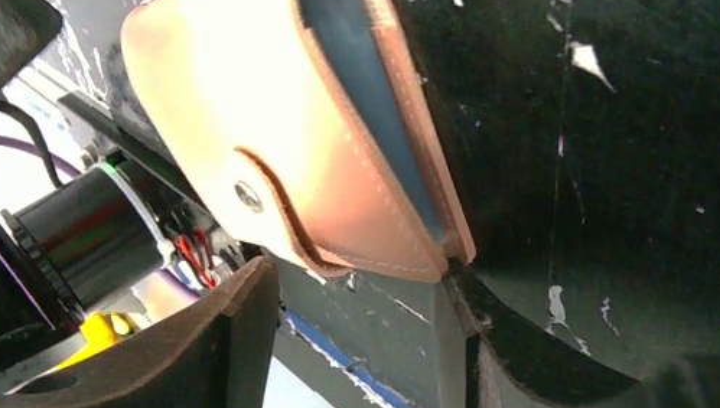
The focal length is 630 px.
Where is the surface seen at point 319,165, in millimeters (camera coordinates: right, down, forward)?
(-8, -8, 133)

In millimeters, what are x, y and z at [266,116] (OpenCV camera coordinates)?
(-20, -19, 136)

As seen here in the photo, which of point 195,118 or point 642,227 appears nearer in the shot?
point 642,227

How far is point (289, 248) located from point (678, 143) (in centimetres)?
9.7

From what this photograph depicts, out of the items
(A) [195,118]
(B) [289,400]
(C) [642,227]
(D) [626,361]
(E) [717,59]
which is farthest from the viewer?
(B) [289,400]

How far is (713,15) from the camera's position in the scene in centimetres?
7.4

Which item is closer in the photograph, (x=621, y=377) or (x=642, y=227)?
(x=621, y=377)

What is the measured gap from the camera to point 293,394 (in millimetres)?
362

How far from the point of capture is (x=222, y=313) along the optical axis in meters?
0.104

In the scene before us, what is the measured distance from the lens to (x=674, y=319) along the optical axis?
0.107 metres

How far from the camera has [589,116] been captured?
9.7cm

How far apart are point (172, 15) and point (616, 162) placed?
10.7 centimetres

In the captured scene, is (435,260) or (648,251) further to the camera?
(435,260)

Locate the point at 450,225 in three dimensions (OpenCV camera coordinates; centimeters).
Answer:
(2.0, 0.5, 13.4)

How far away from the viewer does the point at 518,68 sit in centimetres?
10.2

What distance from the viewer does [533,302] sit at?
5.36 inches

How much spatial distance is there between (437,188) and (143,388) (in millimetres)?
76

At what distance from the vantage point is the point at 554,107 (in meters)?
0.101

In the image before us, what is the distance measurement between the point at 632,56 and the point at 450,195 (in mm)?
54

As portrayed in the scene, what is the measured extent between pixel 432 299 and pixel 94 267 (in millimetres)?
190

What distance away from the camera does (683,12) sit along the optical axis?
77 mm

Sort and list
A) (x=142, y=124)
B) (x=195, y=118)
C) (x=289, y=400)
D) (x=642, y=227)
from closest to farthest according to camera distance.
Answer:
(x=642, y=227) → (x=195, y=118) → (x=142, y=124) → (x=289, y=400)

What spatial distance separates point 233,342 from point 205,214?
0.654 feet
